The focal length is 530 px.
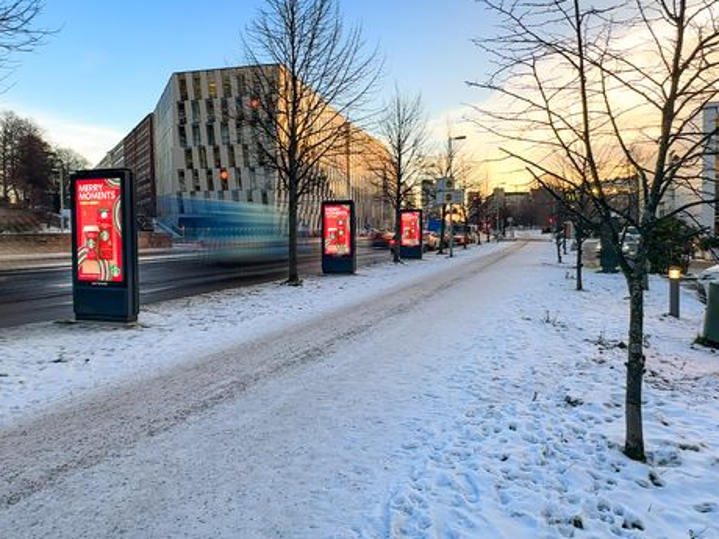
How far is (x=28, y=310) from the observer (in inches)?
450

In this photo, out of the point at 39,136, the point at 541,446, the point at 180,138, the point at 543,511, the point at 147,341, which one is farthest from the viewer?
the point at 180,138

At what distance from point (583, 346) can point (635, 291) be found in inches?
176

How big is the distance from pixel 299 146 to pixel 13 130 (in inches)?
2047

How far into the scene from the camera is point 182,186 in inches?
2913

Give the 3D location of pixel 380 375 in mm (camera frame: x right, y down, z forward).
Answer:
(235, 1295, 6512)

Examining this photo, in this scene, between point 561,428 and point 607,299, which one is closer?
point 561,428

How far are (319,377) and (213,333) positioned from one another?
3.28 metres

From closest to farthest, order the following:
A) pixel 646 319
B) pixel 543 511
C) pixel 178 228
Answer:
pixel 543 511
pixel 646 319
pixel 178 228

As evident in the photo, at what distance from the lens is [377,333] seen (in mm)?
9127

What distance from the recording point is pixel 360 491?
359cm

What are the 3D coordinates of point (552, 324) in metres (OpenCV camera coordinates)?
(3.47, 0.99, 10.09)

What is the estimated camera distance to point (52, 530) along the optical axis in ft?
9.68

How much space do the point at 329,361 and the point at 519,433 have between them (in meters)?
3.05

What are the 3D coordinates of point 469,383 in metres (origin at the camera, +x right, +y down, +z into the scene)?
(1.22, 1.29, 6.17)

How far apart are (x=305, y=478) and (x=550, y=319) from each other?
7.99m

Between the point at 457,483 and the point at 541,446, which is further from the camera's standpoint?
the point at 541,446

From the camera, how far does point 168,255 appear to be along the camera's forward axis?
1369 inches

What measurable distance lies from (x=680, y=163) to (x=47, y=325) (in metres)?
9.83

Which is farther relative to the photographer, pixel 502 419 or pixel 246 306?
pixel 246 306

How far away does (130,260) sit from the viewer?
9167mm

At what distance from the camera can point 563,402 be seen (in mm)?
5620

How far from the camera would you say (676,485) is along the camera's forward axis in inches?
155
